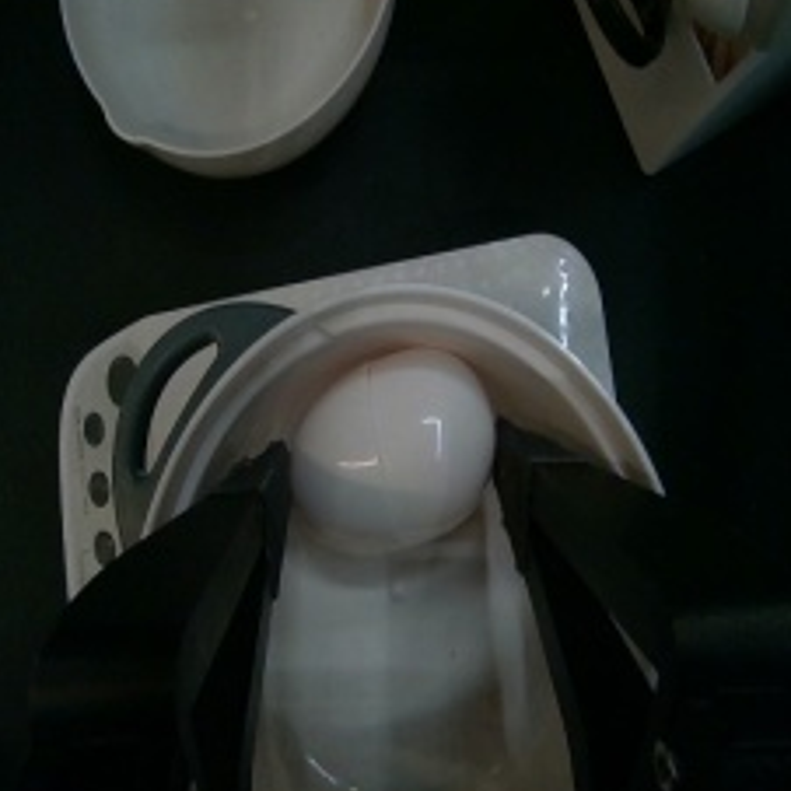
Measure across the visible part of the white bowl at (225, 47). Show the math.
Real size ≈ 9.8 cm
Edges: (75, 63), (376, 63)
Apparent size = 376 - 75 = 301 px
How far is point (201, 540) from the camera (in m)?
0.094
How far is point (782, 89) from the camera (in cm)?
19.1
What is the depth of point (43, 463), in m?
0.193
